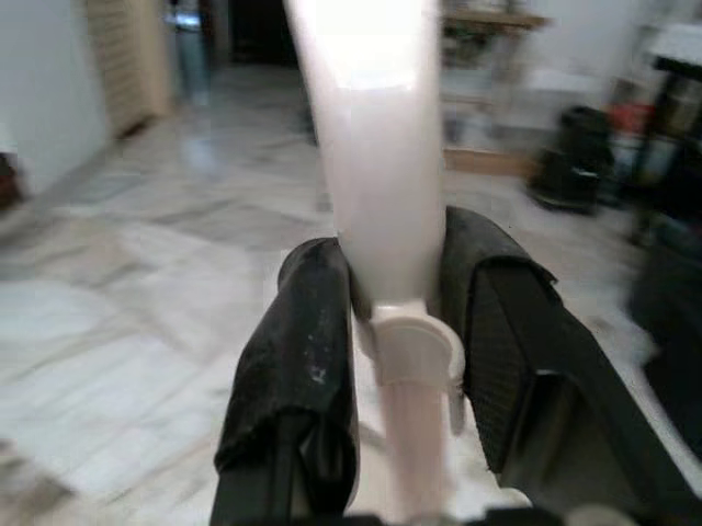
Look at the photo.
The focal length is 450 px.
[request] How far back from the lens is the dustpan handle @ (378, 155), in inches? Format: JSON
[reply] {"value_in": 2.8}
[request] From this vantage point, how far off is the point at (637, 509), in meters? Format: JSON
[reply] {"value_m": 0.076}
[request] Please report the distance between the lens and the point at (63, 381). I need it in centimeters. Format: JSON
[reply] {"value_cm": 100.1}
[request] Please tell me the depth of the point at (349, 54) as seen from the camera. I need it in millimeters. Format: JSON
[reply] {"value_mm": 66}
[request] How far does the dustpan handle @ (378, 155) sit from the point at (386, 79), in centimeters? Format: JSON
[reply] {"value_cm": 1.1}
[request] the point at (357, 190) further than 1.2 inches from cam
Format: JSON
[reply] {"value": true}
